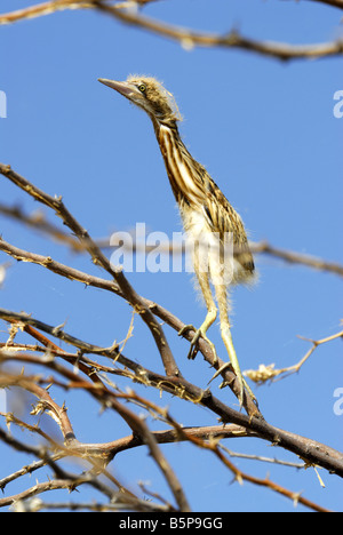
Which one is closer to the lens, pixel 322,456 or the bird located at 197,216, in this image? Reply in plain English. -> Of the bird located at 197,216 and pixel 322,456, the one nearer the lens is pixel 322,456.
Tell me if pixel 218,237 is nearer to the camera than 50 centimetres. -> no
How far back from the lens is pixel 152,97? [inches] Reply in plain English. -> Pixel 152,97 lies at roughly 36.0 inches from the camera.
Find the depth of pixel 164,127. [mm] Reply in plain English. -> From the lens, pixel 164,127 is about 916 millimetres away.
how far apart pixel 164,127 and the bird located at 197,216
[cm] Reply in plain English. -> The estimated distance from the bird located at 197,216 to pixel 164,127 is 10.6 centimetres.
